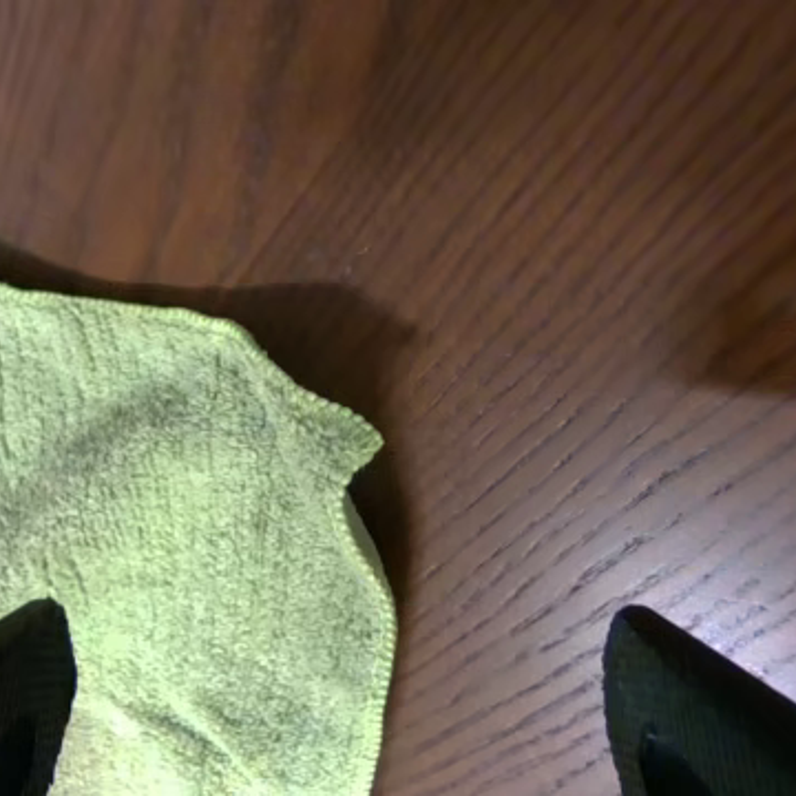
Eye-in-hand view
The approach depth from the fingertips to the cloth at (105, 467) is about 9 centimetres.
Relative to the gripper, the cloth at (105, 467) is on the left.
